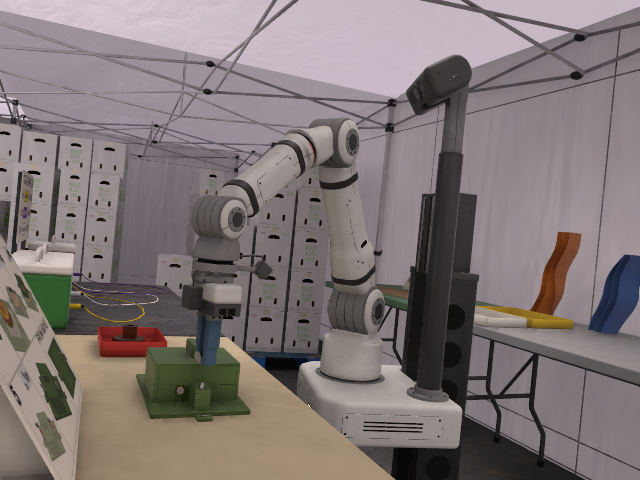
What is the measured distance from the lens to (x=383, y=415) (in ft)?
3.584

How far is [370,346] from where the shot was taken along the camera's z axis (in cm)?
124.5

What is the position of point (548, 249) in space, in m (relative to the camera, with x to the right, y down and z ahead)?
(1.235, 0.051, 2.963)

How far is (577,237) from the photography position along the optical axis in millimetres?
2608

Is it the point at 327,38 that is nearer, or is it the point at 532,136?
the point at 532,136

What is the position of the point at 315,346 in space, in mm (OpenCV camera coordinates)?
(-35, 819, 4214)

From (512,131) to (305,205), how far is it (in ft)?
5.191

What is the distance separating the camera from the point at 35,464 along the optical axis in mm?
622

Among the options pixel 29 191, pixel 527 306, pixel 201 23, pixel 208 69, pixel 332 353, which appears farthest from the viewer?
pixel 208 69

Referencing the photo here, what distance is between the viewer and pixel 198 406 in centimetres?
87.4

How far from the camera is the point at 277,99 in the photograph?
587.5 centimetres

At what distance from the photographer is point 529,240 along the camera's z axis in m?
3.093

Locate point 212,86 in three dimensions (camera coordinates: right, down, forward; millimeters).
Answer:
(-1214, -1734, 6191)

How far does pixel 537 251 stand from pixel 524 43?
1.225m

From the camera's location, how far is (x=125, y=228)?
8430 mm

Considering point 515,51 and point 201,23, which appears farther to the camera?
point 201,23

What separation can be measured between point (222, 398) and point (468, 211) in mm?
705

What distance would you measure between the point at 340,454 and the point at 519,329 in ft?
5.515

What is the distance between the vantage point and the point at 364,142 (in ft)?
16.518

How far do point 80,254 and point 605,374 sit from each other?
13.318ft

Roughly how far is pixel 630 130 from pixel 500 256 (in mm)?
1016

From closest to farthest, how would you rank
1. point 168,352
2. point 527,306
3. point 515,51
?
point 168,352
point 527,306
point 515,51

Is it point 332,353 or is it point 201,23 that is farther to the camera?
point 201,23
